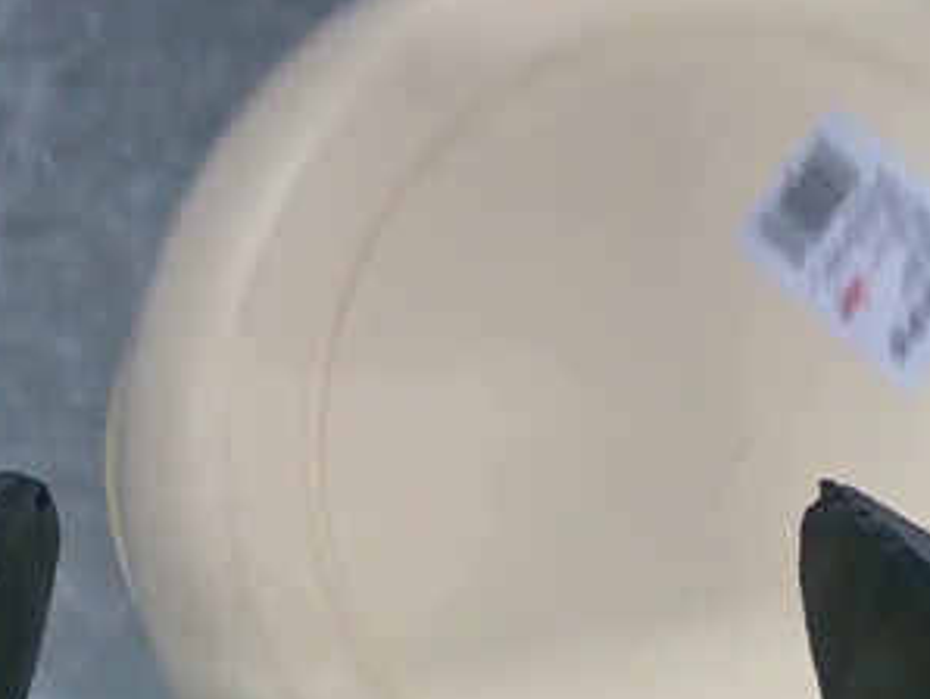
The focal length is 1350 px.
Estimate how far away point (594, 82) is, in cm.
23.0
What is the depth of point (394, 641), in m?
0.215
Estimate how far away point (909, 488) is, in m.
0.235
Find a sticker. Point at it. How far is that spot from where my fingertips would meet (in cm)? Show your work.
Where the fingertips would meet: pixel (421, 504), depth ~ 14.9 cm
Sticker: pixel (862, 241), depth ~ 23.7 cm
Ahead = object depth - fingertip depth = 23.7 - 14.9 = 8.8 cm
Right of the fingertips ~ 7.4 cm
Down from the fingertips ~ -3.6 cm
Straight-line distance = sqrt(ahead**2 + right**2 + down**2) = sqrt(8.8**2 + 7.4**2 + (-3.6)**2) = 12.0 cm
